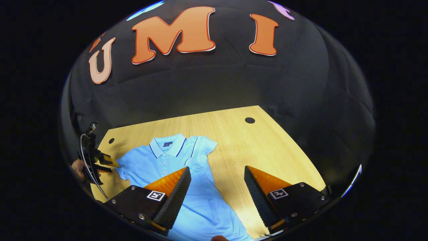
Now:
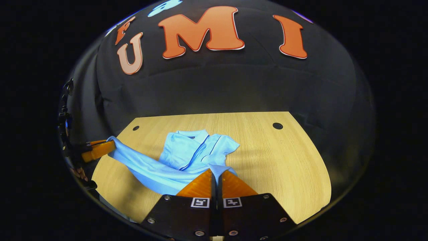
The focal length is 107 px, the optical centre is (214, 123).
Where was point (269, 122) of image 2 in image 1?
[241, 117]
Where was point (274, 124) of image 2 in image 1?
[246, 119]
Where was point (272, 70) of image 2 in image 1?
[241, 69]
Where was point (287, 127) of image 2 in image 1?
[259, 120]
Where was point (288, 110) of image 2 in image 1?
[257, 104]
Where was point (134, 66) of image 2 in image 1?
[103, 75]
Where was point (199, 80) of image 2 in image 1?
[169, 84]
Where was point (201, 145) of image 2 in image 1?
[181, 149]
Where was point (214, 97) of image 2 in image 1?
[185, 99]
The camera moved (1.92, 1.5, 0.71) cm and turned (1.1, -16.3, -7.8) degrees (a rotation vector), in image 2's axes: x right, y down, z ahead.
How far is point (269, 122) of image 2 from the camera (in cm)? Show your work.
Same point in image 1: (241, 117)
Lens distortion: too large to triangulate
Depth by eye ≈ 47.1 cm
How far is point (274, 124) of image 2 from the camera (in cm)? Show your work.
Same point in image 1: (246, 119)
Lens distortion: too large to triangulate
Depth by eye ≈ 45.2 cm
